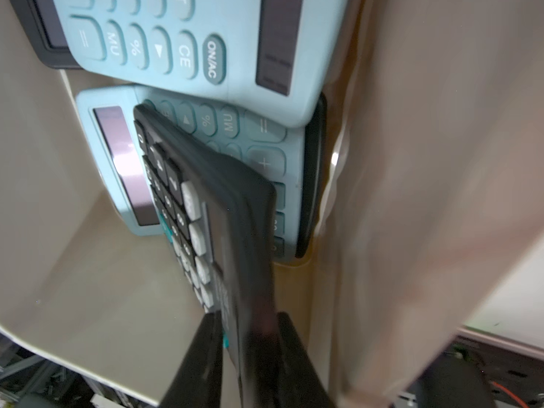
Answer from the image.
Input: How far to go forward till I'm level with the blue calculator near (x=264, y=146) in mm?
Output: 73 millimetres
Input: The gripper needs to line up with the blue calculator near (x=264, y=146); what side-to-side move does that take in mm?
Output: right by 7 millimetres
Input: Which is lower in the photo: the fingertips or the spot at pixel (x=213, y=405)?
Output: the spot at pixel (x=213, y=405)
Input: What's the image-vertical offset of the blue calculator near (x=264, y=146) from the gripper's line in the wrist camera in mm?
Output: up by 44 millimetres
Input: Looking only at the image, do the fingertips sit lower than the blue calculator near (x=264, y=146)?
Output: yes
